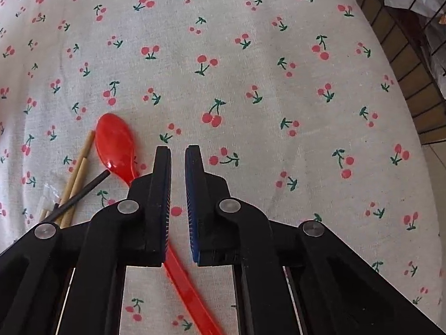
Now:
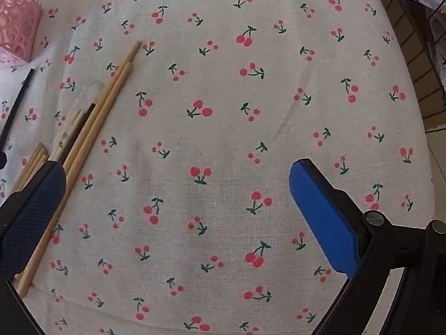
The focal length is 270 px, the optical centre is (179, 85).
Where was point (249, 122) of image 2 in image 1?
hidden
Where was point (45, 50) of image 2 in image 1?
[2, 138]
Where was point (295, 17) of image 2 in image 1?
[272, 79]
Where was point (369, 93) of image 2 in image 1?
[367, 163]
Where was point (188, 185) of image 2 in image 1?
[166, 287]
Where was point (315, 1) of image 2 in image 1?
[295, 52]
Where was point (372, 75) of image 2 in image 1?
[370, 140]
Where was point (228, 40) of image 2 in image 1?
[193, 121]
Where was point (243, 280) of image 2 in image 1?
out of view
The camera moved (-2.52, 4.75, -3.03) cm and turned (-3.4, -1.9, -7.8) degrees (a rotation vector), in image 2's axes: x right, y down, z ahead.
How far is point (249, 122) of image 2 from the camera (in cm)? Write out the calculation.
Match in image 1: hidden, so can't triangulate
Depth by eye ≈ 17.5 cm
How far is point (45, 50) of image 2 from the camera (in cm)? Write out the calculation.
Match in image 1: (2, 138)
Lens distortion: too large to triangulate
Depth by eye ≈ 23.8 cm
